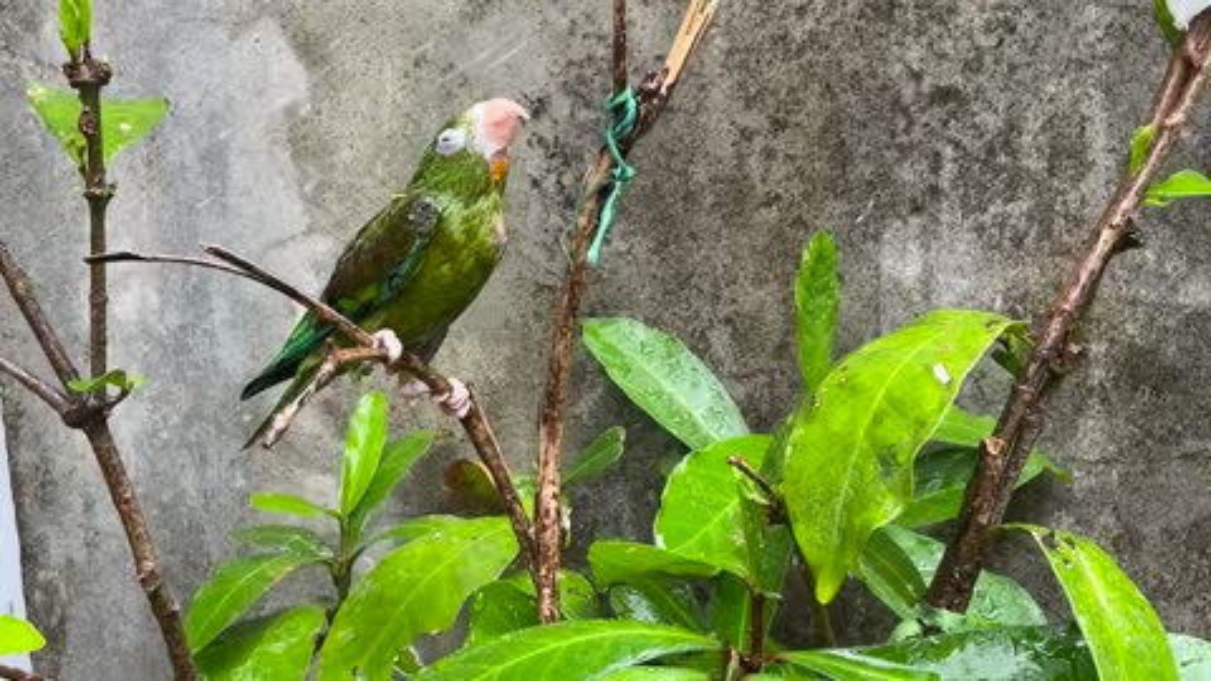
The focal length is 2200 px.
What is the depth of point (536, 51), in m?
1.06
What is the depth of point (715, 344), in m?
1.07
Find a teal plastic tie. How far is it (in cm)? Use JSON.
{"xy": [621, 167], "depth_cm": 86.7}
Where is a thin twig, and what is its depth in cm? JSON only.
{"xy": [364, 351], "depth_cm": 81.4}
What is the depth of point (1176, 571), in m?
1.06
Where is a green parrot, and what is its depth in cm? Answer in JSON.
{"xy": [415, 253], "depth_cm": 94.2}
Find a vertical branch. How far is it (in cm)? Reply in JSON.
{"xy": [94, 197], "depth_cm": 81.6}
